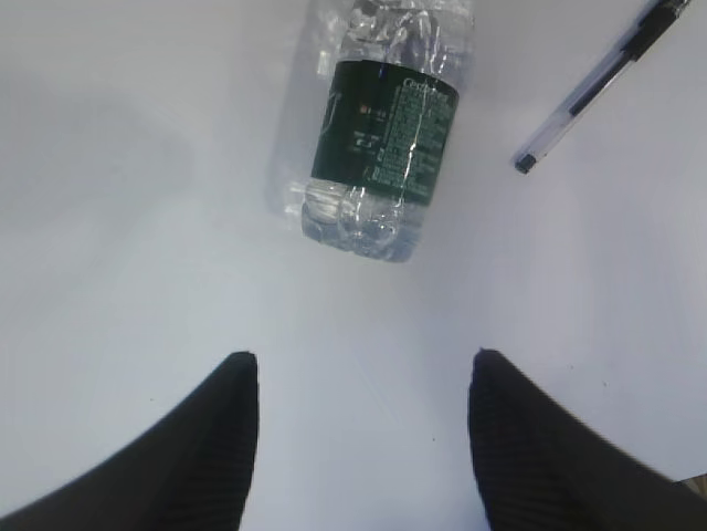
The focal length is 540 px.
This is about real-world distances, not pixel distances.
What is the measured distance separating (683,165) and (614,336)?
0.102 m

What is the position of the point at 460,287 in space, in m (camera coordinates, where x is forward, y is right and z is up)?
(0.302, 0.059, -0.022)

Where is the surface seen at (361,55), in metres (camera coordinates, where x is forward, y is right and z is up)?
(0.236, 0.003, 0.083)

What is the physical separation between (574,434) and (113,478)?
6.7 cm

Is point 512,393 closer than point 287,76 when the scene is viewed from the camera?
Yes

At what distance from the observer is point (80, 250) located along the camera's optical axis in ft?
0.935

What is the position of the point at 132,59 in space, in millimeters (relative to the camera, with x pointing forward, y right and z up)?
(276, -112, 95)

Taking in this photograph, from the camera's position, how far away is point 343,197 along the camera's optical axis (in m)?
0.237

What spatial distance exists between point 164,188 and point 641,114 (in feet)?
0.851

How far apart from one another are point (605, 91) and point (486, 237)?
3.96 inches

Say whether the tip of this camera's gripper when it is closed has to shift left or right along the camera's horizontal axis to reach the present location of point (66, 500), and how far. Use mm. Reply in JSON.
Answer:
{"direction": "left", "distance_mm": 37}

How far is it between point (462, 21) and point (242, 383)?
19.6 cm

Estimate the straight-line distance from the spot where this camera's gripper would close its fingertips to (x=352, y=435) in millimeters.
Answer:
200

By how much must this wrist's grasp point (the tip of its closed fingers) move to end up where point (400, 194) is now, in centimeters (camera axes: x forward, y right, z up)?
(11.6, 1.8, 5.5)

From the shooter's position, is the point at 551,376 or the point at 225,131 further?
the point at 551,376

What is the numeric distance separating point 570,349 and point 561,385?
22 mm

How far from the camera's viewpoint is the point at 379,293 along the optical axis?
299mm

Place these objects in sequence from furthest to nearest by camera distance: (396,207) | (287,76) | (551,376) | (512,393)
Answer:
(551,376)
(287,76)
(396,207)
(512,393)

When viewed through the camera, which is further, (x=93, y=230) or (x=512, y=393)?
(x=93, y=230)

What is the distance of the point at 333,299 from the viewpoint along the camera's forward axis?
0.976 feet

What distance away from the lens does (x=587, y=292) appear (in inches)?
12.12

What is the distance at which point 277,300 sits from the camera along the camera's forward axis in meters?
0.295

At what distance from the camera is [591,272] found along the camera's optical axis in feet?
1.006

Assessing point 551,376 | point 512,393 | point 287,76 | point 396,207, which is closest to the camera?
point 512,393

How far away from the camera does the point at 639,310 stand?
31.1 cm

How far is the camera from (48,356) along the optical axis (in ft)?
0.951

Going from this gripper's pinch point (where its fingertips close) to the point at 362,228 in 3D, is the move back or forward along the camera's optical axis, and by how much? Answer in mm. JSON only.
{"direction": "forward", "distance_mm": 118}
